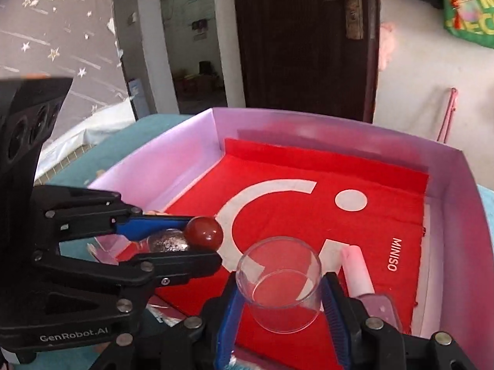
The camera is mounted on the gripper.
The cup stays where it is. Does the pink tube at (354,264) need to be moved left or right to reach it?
left

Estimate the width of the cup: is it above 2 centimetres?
yes

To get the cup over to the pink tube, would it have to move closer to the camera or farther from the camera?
farther

